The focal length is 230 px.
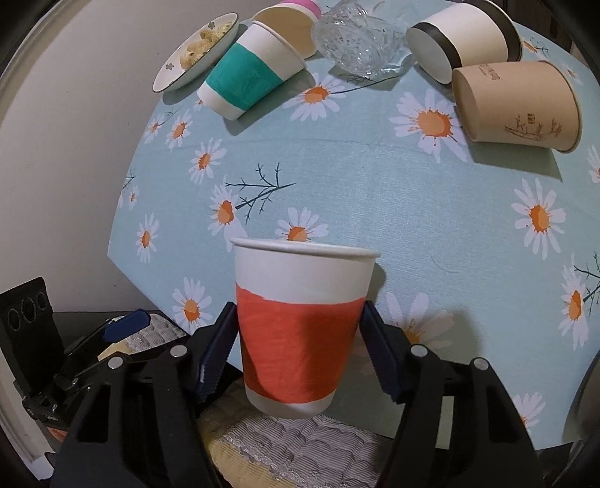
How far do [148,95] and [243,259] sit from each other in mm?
751

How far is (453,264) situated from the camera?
0.116m

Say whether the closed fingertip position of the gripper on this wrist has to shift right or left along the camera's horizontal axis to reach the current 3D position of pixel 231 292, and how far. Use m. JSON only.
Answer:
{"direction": "left", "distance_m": 0.055}

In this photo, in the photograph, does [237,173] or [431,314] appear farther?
[237,173]

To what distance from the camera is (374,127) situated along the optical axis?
14.7cm

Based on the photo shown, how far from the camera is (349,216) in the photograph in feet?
0.488

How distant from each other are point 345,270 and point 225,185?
15.7 cm

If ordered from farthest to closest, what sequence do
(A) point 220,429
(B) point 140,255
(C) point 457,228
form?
1. (A) point 220,429
2. (B) point 140,255
3. (C) point 457,228

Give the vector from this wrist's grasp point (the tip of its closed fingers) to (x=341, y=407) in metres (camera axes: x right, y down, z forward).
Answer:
(0.030, 0.074, 0.003)

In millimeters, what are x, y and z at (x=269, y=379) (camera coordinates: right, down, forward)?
(-13, 60, 94)

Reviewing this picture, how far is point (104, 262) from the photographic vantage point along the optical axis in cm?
51.5

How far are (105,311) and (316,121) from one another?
0.791 metres

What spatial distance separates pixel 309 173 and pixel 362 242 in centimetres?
6.5

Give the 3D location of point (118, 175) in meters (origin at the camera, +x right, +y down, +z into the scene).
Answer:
(-0.521, -0.214, 0.496)

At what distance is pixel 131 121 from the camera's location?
0.467 meters

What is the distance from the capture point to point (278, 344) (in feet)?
0.295

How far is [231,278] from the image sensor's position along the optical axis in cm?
18.4

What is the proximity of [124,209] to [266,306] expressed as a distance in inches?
14.50

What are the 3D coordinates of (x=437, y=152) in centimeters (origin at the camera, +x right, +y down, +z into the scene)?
(9.5, -6.6, 12.6)

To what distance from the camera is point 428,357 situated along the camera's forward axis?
0.227ft

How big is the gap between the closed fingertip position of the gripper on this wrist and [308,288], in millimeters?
50

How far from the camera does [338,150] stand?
15.7 cm

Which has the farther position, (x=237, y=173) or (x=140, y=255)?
(x=140, y=255)

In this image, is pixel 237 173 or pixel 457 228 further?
pixel 237 173

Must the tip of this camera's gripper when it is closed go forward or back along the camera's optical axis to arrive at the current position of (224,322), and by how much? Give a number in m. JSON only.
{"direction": "back", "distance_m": 0.033}

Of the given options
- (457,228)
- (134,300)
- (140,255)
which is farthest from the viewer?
(134,300)

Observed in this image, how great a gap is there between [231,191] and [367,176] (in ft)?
0.386
